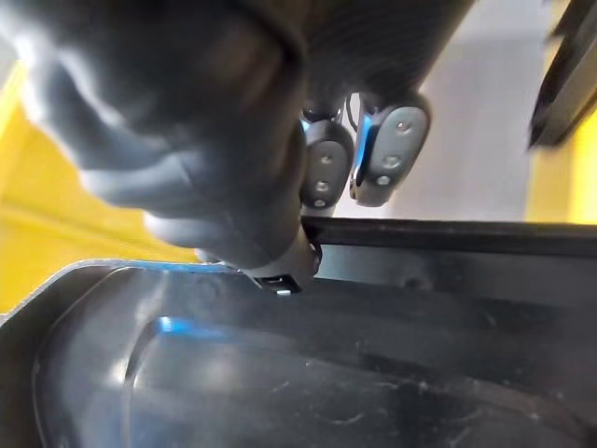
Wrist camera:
Q1. From where the camera stands, is the spot at pixel (419, 373) or the spot at pixel (284, 258) closer?
A1. The spot at pixel (284, 258) sits closer.

Q2. From where the camera stands, is the housing located at (373, 372) or the spot at pixel (264, 373) closer?
A2. The housing located at (373, 372) sits closer.

Q3. From where the camera stands, is the spot at pixel (541, 399) or the spot at pixel (228, 319) closer?
A3. The spot at pixel (541, 399) sits closer.

Q4. From where the camera stands, is the spot at pixel (378, 339) or the spot at pixel (133, 147) closer?
A4. The spot at pixel (133, 147) sits closer.

